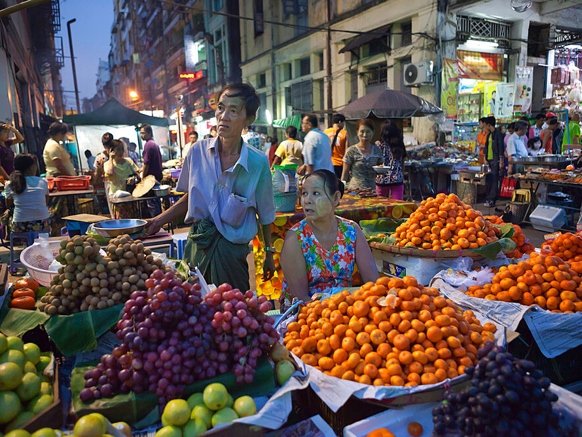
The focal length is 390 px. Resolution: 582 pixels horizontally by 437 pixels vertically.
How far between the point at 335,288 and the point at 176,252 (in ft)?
9.19

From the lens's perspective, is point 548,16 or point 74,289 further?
point 548,16

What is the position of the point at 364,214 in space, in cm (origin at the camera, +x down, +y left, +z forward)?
(-4, -83, 446)

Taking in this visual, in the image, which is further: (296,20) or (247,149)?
(296,20)

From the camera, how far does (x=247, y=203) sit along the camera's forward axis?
2.70 meters

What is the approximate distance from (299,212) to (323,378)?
8.60 ft

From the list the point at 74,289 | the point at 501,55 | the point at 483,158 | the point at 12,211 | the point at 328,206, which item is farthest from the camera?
the point at 501,55

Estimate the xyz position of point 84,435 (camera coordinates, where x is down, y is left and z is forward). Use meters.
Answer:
(0.64, 0.61, 1.15)

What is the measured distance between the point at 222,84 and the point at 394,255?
28.7 meters

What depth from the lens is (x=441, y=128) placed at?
571 inches

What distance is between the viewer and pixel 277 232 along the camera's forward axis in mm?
4220

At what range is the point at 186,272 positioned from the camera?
7.46ft

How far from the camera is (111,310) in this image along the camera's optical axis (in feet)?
5.80

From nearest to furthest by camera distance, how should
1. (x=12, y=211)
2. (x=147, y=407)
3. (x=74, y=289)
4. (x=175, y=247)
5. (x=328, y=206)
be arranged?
(x=147, y=407) → (x=74, y=289) → (x=328, y=206) → (x=175, y=247) → (x=12, y=211)

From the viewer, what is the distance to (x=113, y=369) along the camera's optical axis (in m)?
1.48

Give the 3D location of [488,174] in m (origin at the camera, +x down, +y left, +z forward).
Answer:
(-1.15, -5.16, 10.43)

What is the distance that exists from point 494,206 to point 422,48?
23.5ft

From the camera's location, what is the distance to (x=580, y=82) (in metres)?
18.1

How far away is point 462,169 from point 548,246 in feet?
26.5

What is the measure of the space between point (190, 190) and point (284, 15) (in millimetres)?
22210

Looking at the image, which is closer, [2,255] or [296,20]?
[2,255]

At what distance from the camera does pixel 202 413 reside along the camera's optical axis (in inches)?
52.9

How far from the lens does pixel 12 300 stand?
189 cm
